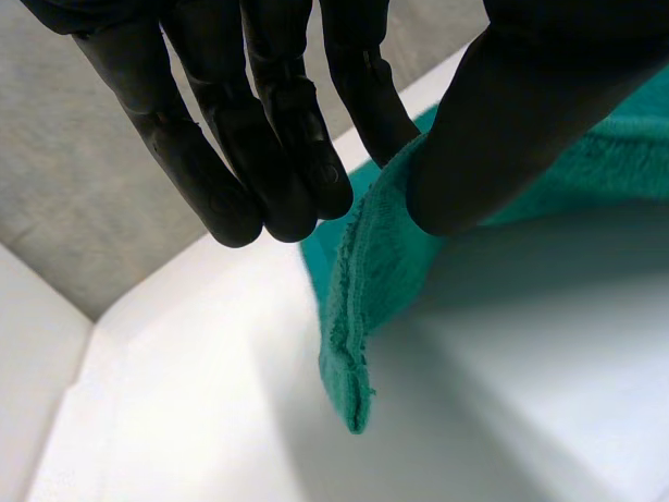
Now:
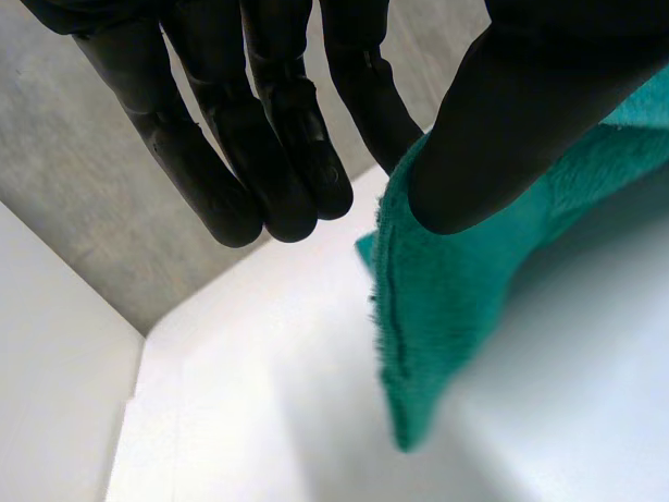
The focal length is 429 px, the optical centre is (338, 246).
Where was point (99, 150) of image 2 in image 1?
[33, 118]
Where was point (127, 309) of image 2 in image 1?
[76, 294]
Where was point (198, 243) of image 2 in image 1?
[151, 220]
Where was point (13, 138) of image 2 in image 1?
out of view
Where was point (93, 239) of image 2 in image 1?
[32, 217]
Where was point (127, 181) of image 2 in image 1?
[68, 152]
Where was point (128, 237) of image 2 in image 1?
[73, 215]
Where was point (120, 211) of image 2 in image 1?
[61, 186]
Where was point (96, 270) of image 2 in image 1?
[37, 252]
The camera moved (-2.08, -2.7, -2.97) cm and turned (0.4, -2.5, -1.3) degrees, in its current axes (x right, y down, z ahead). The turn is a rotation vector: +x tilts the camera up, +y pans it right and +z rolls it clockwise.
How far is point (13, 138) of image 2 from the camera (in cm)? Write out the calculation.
Same point in image 1: out of view, so can't triangulate
Depth by eye ≈ 44.9 cm
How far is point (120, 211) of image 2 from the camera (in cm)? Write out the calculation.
Same point in image 1: (61, 186)
Lens distortion: small
Corrected for the turn = (61, 186) rotated by (-0.4, 2.5, 1.3) degrees = (88, 185)
Shift in x = 88 - 120 = -32 px
Pixels from centre = 88 - 338 = -250 px
Depth = (focal length * move right - pixels from centre * move ahead) / shift = (429 * (-2.08) - (-250) * (-2.97)) / (-32) = (-892.32 - 742.5) / (-32) = -1634.82 / (-32) = 51.1 cm
